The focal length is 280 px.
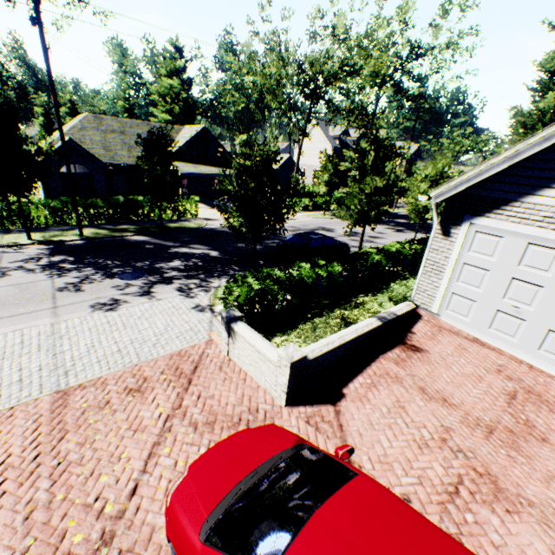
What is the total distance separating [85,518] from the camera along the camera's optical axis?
13.0 feet

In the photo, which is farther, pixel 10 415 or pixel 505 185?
pixel 505 185

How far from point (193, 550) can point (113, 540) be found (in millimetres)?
1856

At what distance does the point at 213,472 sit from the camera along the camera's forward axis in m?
3.54

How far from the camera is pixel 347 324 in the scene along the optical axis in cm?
895

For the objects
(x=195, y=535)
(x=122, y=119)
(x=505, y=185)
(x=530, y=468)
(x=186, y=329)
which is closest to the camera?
(x=195, y=535)

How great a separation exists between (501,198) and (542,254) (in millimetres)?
1598

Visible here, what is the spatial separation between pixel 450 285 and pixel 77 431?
9.76m

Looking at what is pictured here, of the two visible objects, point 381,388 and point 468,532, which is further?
point 381,388

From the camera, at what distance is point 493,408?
18.4 feet

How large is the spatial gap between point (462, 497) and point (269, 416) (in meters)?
3.34

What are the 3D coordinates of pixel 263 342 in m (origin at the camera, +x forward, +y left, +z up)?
(6.51, 0.34, -1.52)

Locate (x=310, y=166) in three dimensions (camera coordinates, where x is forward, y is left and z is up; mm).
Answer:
(54875, -6602, 22036)

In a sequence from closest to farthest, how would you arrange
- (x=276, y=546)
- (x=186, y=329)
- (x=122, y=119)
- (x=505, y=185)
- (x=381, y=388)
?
(x=276, y=546) → (x=381, y=388) → (x=505, y=185) → (x=186, y=329) → (x=122, y=119)

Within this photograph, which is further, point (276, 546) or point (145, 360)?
point (145, 360)

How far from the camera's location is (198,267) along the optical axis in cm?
1402

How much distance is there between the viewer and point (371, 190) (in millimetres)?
14977

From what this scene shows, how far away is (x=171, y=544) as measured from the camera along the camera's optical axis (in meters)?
3.21

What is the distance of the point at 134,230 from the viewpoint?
18688 mm

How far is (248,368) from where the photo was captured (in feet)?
23.2

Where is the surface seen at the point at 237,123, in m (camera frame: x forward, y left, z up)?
(10.42, 1.51, 5.78)

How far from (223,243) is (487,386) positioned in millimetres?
15161

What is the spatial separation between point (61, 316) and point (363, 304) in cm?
1034
